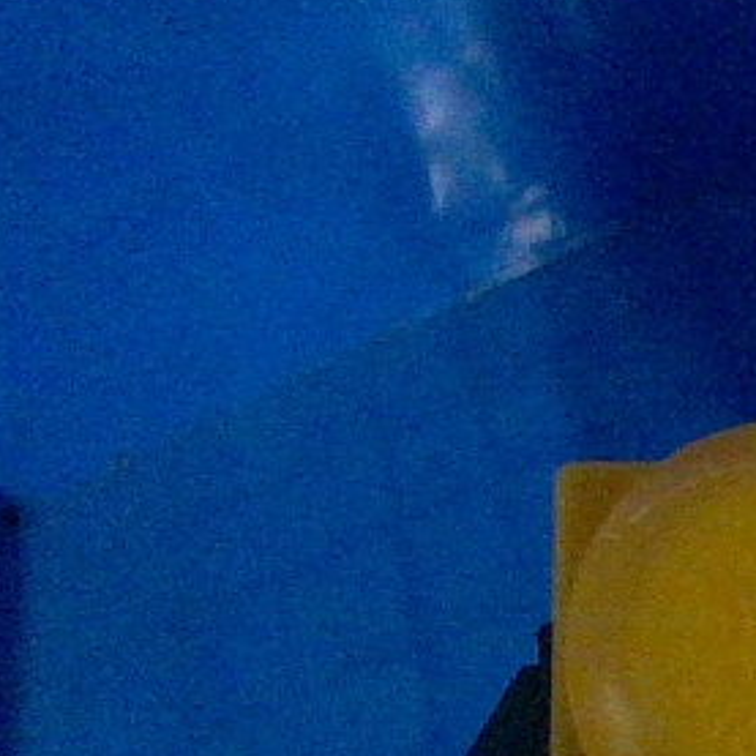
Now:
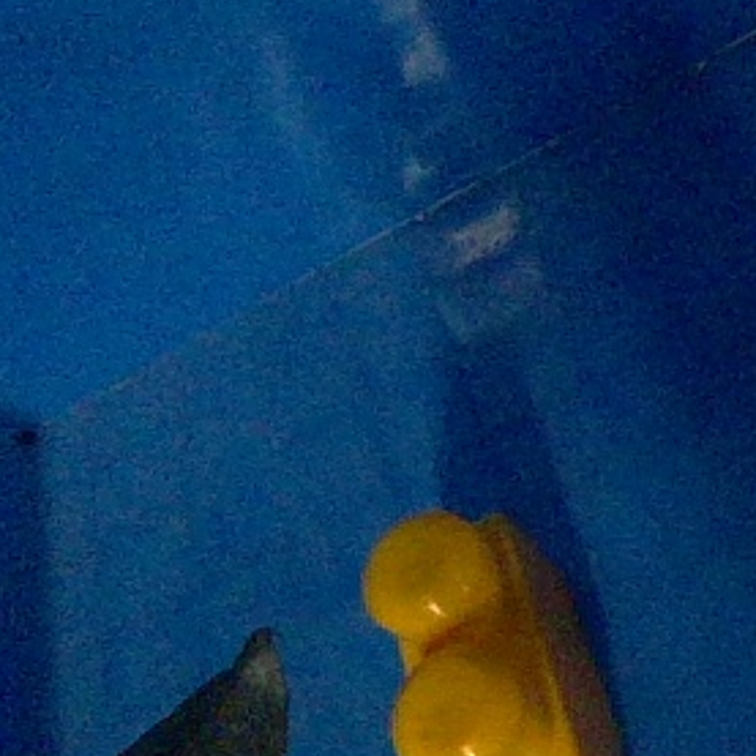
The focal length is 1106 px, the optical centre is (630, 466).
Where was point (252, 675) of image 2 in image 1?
on the gripper
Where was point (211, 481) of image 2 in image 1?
[218, 593]
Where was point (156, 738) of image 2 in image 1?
on the gripper
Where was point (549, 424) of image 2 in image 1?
hidden
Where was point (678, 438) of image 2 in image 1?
out of view
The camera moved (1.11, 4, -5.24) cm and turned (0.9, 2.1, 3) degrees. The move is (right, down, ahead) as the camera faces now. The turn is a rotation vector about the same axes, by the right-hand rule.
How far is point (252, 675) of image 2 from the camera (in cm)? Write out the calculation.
Same point in image 1: it moves with the camera, so can't triangulate
Depth by eye ~ 9.6 cm
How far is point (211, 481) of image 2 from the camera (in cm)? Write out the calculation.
Same point in image 1: (218, 593)
Lens distortion: small
Corrected for the turn = (218, 593) rotated by (-0.9, -2.1, -3) degrees = (178, 635)
Parallax in y = 635 - 481 = 154 px
Pixels from centre = 635 - 466 = 169 px
Depth = (focal length * move down - pixels from centre * move ahead) / parallax = (1106 * 4 - 169 * (-5.24)) / 154 = (4424 - (-885.56)) / 154 = 5309.56 / 154 = 34.5 cm
